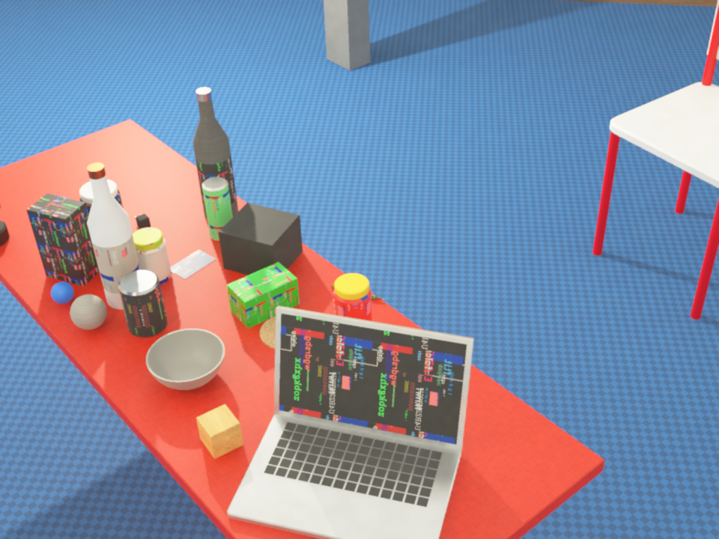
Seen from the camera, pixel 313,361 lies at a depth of 1.52 meters.
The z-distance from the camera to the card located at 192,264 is 1.94 meters.
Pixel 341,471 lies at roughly 1.47 meters from the camera.
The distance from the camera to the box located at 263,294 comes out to 1.75 meters.
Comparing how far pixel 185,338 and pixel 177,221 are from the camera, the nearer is pixel 185,338.
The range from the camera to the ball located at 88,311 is 1.74 meters.
